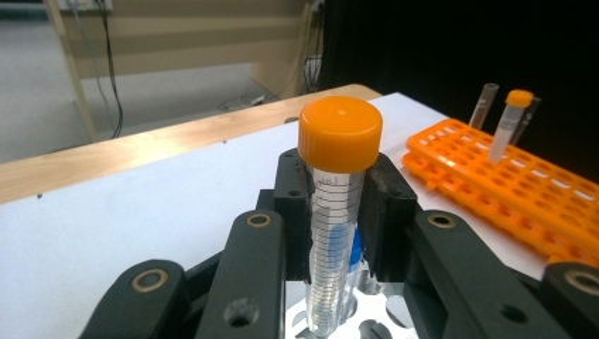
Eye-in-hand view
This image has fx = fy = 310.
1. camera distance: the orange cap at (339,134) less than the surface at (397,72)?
yep
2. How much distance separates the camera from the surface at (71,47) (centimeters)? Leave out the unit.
120
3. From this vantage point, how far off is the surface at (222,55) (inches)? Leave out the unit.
63
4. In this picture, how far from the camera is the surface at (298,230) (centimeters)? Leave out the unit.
8
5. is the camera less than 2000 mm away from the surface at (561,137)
yep
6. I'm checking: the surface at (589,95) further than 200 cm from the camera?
nope
